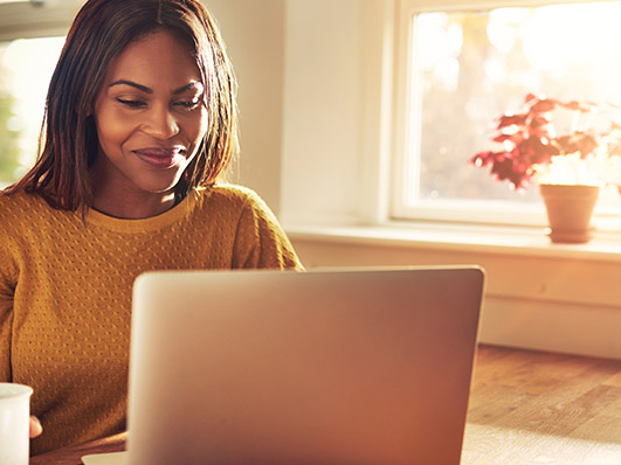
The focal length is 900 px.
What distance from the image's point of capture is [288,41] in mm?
2184

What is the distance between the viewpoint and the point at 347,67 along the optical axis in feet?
7.50

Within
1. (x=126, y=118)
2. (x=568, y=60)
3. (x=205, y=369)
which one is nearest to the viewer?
(x=205, y=369)

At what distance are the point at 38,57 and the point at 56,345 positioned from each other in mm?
2027

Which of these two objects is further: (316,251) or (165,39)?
(316,251)

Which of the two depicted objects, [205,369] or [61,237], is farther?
[61,237]

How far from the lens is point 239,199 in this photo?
142 cm

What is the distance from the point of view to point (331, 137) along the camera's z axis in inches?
89.7

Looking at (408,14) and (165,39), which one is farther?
(408,14)

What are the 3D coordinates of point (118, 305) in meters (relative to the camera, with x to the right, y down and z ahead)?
(-0.26, 0.10, 1.23)

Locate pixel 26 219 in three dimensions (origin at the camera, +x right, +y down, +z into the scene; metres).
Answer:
(-0.38, -0.02, 1.24)

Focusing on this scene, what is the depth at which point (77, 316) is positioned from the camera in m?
1.22

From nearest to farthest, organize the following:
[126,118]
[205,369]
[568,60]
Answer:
[205,369] < [126,118] < [568,60]

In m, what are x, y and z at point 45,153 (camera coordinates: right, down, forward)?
(-0.37, -0.11, 1.28)

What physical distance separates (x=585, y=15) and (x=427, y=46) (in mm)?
410

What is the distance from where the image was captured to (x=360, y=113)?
91.0 inches

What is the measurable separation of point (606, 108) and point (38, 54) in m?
1.88

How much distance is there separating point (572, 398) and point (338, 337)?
721mm

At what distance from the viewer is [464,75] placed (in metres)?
2.23

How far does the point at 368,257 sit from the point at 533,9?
725mm

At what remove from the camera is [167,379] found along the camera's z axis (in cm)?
68

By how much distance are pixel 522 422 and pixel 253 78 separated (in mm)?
1292

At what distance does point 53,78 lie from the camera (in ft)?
4.02
